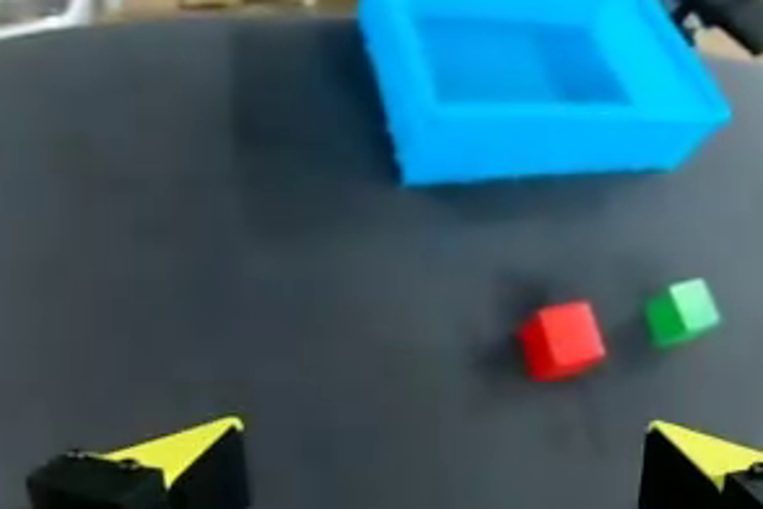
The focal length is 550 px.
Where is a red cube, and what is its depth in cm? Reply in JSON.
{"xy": [561, 338], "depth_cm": 26.6}
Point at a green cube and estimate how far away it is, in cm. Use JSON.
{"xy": [683, 312], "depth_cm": 29.6}
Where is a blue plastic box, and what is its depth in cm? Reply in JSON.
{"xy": [528, 61], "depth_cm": 41.0}
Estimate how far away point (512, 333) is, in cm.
29.1
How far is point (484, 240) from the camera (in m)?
0.32
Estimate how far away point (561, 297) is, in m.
0.31
